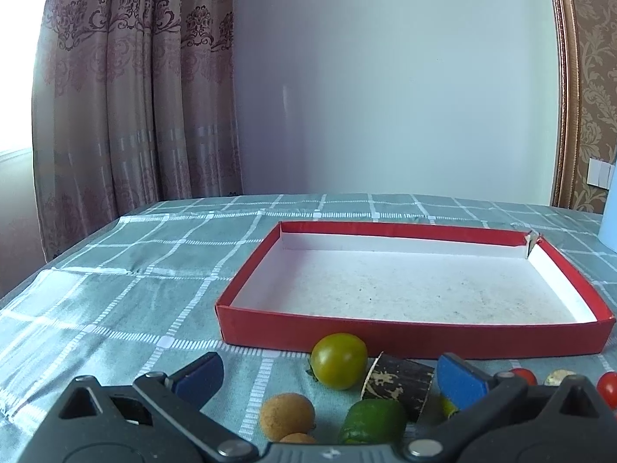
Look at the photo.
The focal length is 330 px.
Which has more distance from the camera: the tan round fruit @ (x=285, y=414) or the red tray?
the red tray

Quick check: width of the green fruit @ (x=338, y=357) (metres)?
roughly 0.034 m

